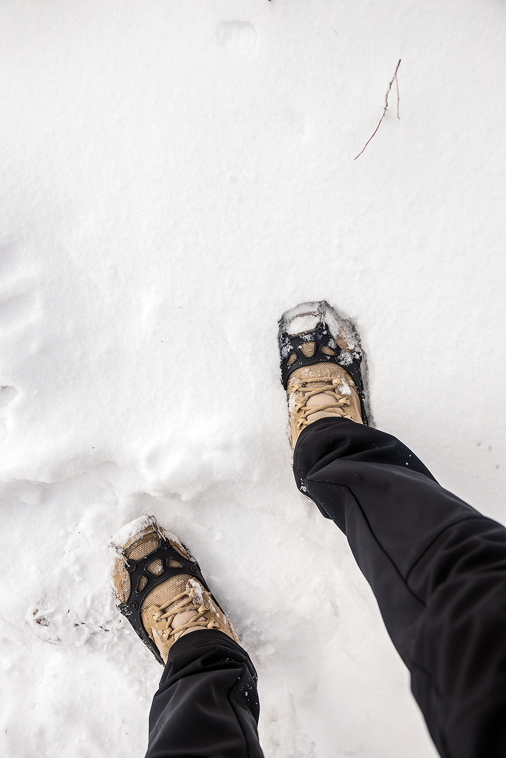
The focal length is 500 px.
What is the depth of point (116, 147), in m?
0.70
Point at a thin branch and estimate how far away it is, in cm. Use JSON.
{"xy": [385, 108], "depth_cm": 67.9}
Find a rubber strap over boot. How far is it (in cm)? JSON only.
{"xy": [152, 583], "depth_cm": 74.7}
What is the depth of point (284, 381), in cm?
73.2
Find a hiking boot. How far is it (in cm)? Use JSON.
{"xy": [161, 587], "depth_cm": 74.3}
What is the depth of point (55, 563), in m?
0.73
